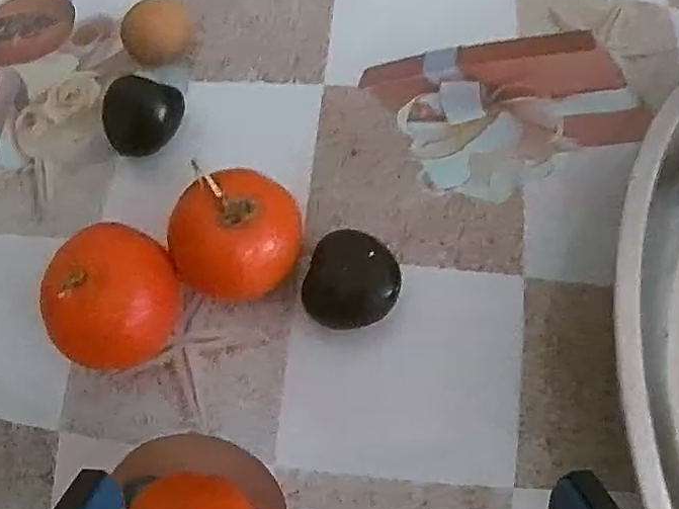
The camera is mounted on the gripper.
[request] With col = int(2 * x / width), which index would the steel tray near <660, 245> get, column 1 or column 0?
[reply] Column 1.
[request] If the small brown fruit near <156, 29> and the dark plum were packed in a box in reverse order from how the photo shows them, which side would the small brown fruit near <156, 29> be on, right or left?
[reply] Right.
[request] If the gripper ignored the item closer to the image's bottom edge, which of the small brown fruit near <156, 29> or the dark plum would it pick?
[reply] The small brown fruit.
[request] Leave the leftmost of the two items and take the other. Which one gets taken, the small brown fruit near <156, 29> or the dark plum?
[reply] The dark plum.
